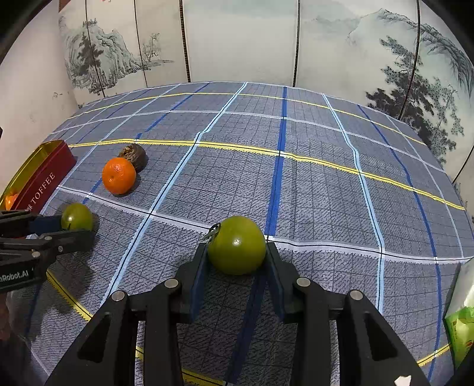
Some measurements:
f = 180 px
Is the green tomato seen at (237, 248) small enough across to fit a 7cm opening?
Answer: Yep.
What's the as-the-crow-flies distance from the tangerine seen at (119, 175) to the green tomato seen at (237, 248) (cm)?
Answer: 13.5cm.
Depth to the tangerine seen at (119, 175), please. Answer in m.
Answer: 0.149m.
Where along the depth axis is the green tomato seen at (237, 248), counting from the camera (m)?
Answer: 0.097m.
